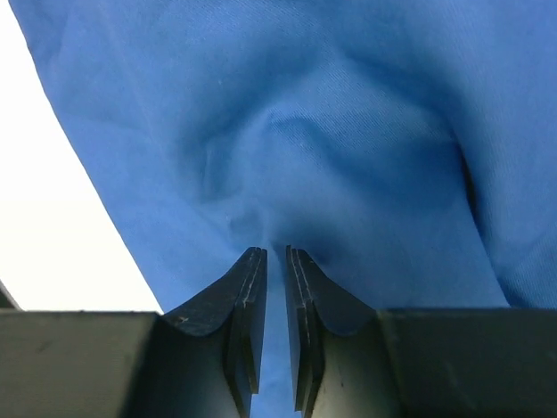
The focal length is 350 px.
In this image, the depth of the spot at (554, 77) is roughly 101 mm.
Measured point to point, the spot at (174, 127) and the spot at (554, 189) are 134 mm apart.
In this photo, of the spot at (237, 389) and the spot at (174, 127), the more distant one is the spot at (174, 127).
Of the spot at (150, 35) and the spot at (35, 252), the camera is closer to the spot at (150, 35).
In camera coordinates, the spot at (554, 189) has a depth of 111 mm.
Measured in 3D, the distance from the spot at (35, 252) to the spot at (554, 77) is 277 mm.
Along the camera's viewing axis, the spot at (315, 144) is 126 mm out.
